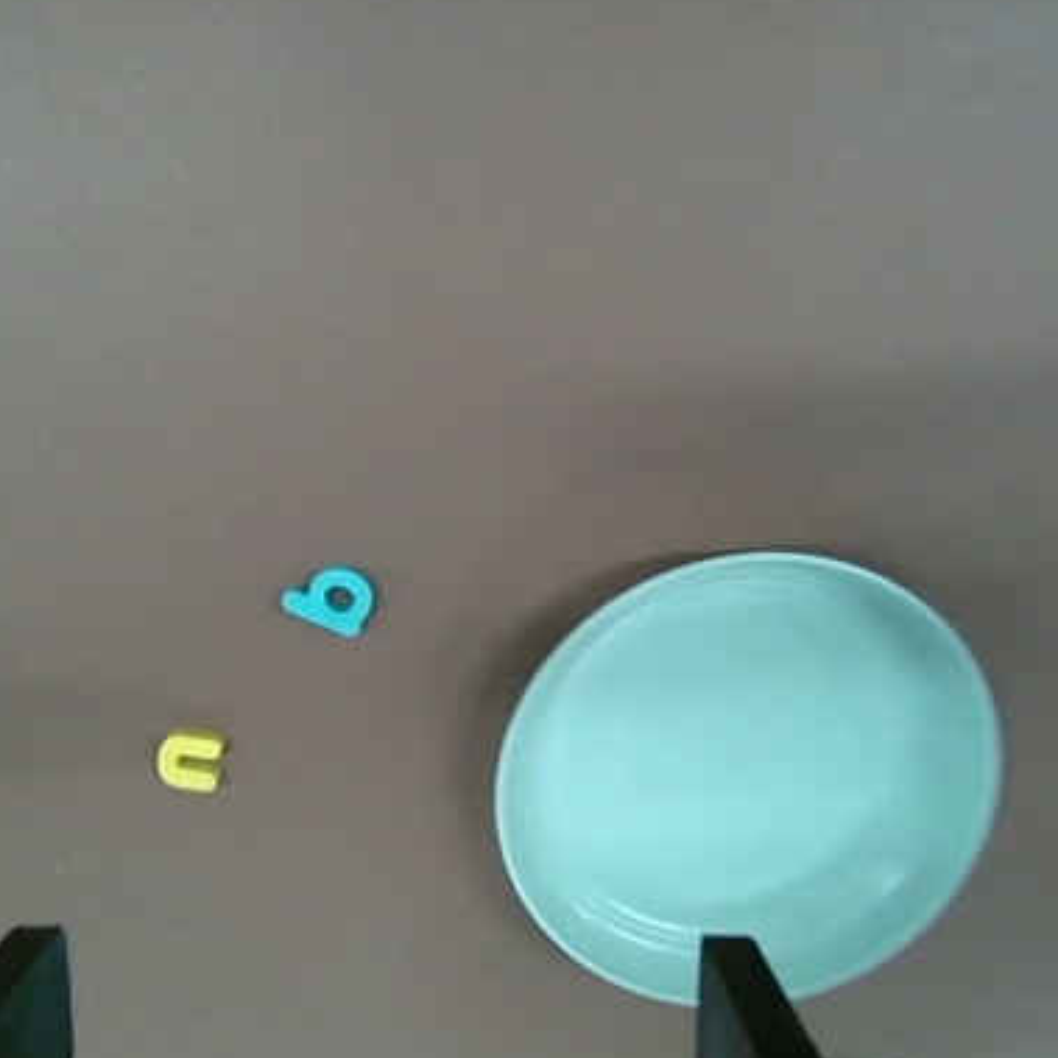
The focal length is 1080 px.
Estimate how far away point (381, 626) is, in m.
0.425
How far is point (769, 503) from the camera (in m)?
0.415
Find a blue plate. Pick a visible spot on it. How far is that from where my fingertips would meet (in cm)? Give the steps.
Where the fingertips would meet: at (393, 958), depth ≈ 16.4 cm
Blue plate: at (757, 749), depth ≈ 44.1 cm
Forward = object depth - fingertip depth = 44.1 - 16.4 = 27.7 cm
Right of the fingertips ≈ 13.1 cm
Down from the fingertips ≈ 1.5 cm
Straight-line distance = sqrt(forward^2 + right^2 + down^2) = sqrt(27.7^2 + 13.1^2 + 1.5^2) = 30.7 cm
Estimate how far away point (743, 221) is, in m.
0.385
